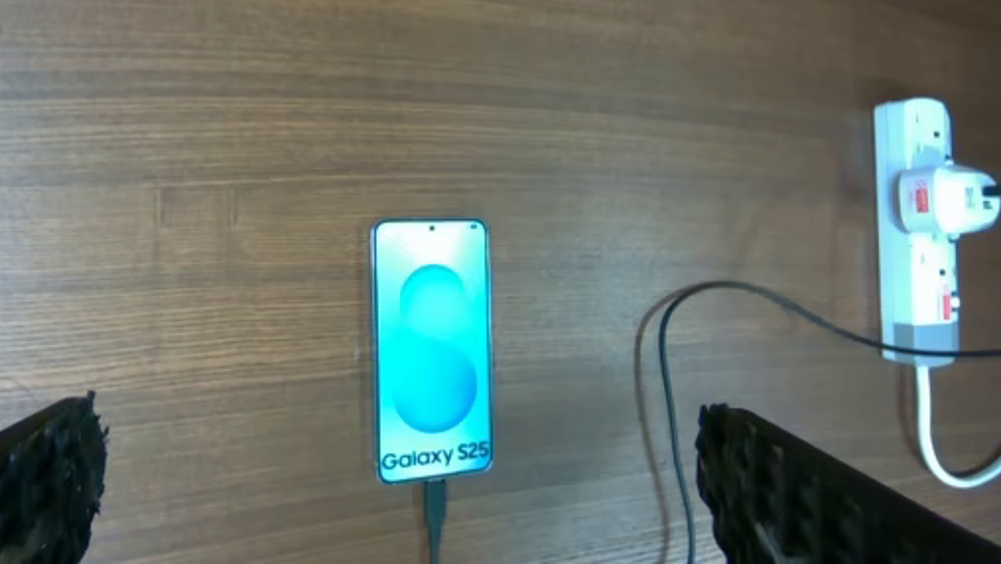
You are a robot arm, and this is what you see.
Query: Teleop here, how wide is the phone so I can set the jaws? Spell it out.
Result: seven centimetres
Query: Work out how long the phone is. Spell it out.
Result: fifteen centimetres
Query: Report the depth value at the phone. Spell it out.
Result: thirty-seven centimetres
